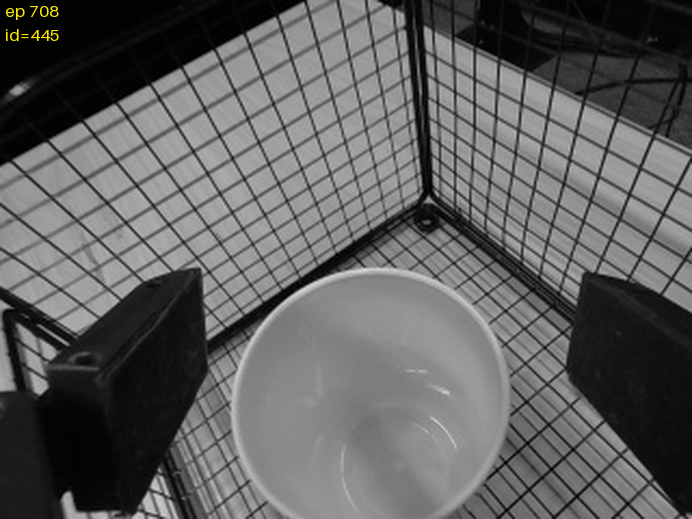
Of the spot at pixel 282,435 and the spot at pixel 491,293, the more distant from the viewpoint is the spot at pixel 491,293.
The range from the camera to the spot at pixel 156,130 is 40.4 cm.
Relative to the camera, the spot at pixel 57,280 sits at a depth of 32.1 cm.
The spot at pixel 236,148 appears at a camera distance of 36.8 cm.
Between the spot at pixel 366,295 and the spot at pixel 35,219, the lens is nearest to the spot at pixel 366,295.
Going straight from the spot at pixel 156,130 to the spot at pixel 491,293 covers 31.3 cm.
